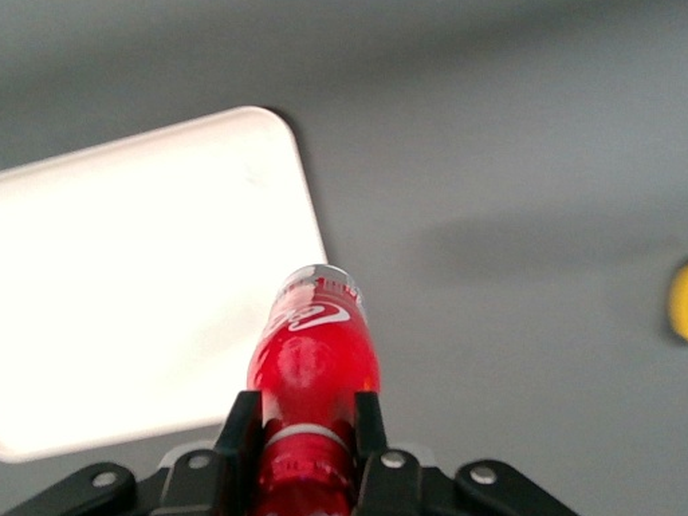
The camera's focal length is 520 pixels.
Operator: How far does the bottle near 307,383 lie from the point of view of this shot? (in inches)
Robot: 6.1
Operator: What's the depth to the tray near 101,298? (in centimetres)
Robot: 45.6
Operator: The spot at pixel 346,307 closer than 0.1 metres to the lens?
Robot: No
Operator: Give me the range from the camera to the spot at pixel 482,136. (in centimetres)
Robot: 41.7
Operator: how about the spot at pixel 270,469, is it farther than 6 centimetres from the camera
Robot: Yes
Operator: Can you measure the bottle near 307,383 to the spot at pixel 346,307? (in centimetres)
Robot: 5.9
